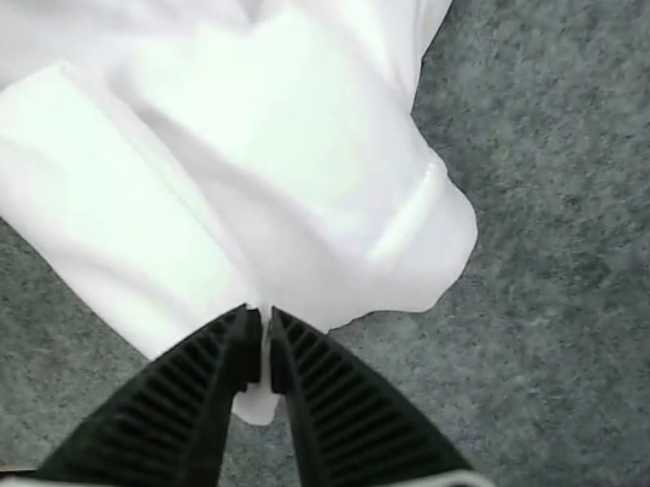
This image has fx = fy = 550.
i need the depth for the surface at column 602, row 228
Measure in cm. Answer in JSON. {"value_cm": 20.7}
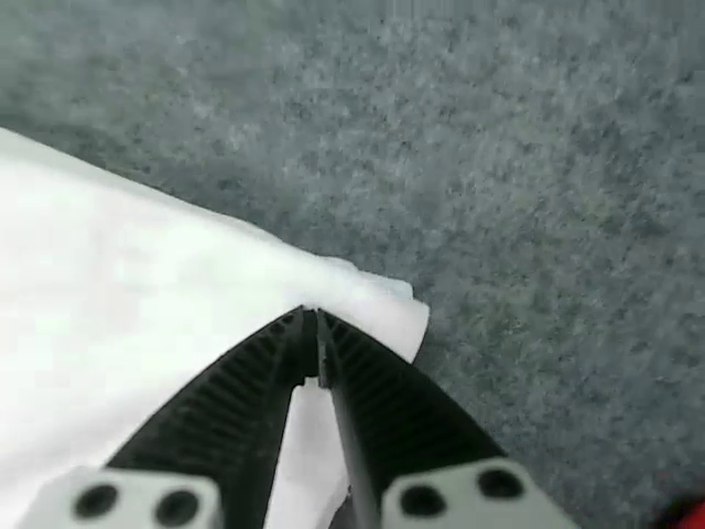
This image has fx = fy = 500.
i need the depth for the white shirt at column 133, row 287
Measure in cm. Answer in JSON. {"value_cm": 13.7}
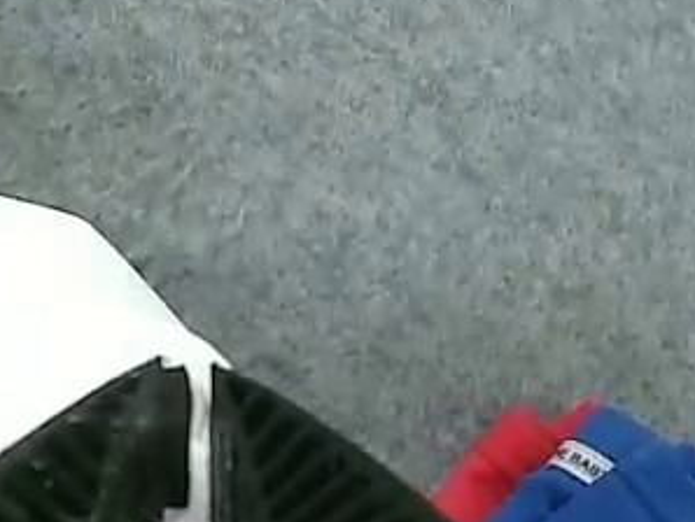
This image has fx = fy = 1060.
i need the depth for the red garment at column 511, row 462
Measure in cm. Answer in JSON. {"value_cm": 35.7}
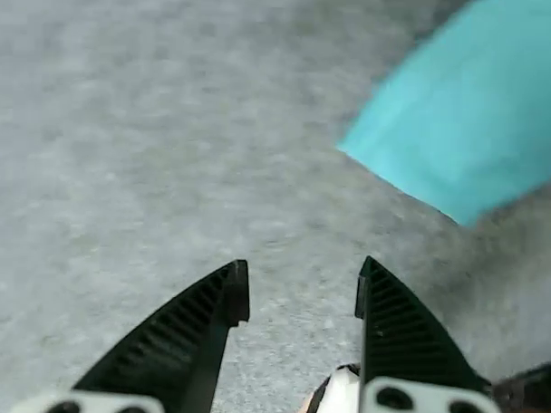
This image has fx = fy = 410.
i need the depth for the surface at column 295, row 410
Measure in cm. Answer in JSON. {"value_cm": 29.4}
